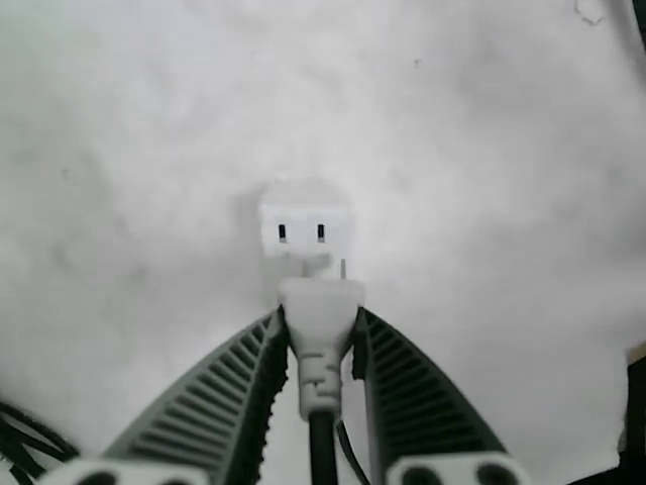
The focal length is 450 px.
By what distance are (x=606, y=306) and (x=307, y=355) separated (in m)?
0.14

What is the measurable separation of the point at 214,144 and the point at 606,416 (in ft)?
0.69

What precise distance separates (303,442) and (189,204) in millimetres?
131

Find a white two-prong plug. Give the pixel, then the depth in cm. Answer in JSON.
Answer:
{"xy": [321, 308], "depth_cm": 12.4}

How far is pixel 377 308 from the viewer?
18.5cm

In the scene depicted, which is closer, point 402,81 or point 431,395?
point 431,395

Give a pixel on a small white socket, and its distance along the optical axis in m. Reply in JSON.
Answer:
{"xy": [305, 225], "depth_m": 0.169}

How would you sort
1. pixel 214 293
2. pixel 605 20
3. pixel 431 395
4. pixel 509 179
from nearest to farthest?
pixel 431 395 < pixel 605 20 < pixel 509 179 < pixel 214 293

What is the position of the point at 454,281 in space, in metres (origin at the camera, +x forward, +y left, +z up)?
(0.179, -0.052, -0.015)

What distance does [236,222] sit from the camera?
6.62 inches

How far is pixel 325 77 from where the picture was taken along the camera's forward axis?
0.14 m

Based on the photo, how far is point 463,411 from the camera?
0.09m

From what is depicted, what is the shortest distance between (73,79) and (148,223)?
53 millimetres

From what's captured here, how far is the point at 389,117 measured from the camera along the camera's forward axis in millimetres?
150

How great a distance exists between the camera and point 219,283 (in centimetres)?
18.1

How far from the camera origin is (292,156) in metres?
0.16

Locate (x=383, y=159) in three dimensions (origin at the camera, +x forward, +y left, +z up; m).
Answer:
(0.157, -0.021, 0.029)

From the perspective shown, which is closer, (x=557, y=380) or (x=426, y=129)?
(x=426, y=129)

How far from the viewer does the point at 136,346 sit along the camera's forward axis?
0.20 metres

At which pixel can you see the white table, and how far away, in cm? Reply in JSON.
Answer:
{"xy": [122, 152], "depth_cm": 15.6}
